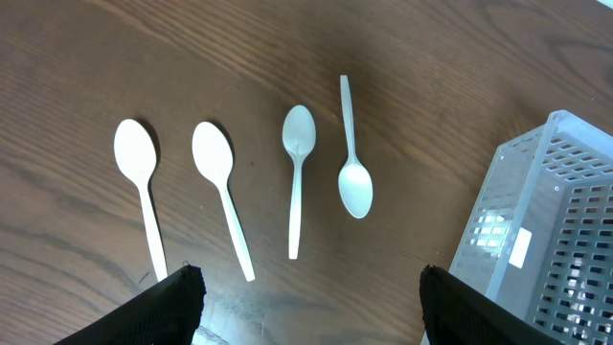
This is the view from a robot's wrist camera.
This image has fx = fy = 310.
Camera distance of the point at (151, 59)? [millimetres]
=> About 342mm.
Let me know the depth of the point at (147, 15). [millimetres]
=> About 350mm.
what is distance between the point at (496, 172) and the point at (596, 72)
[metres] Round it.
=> About 0.24m.
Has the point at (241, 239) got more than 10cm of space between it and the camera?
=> Yes.
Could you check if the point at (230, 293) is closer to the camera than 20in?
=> Yes.
